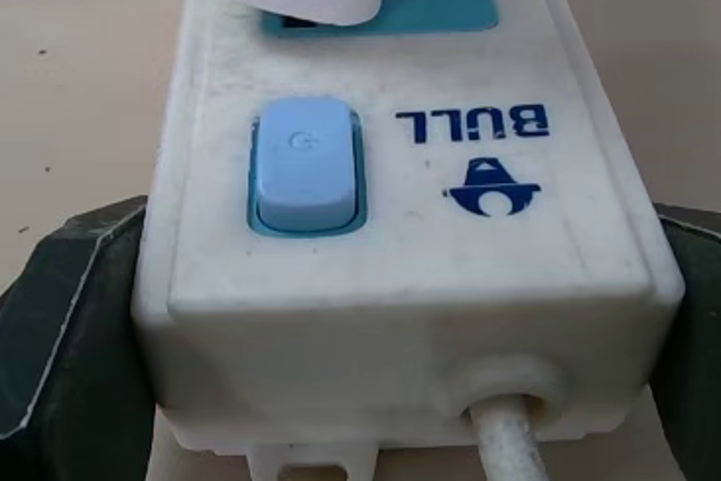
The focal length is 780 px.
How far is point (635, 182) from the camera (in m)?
0.09
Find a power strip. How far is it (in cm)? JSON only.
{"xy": [501, 261], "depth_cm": 7.9}
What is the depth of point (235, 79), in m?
0.10
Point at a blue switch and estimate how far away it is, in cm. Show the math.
Location: (304, 178)
Opposite edges: (253, 165), (357, 165)
Apparent span = 357 - 253 = 104 px
Real span ~ 1.1 cm
Depth = focal length * real span / apparent span = 780 * 1.1 / 104 = 8.3 cm
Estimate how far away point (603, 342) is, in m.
0.08
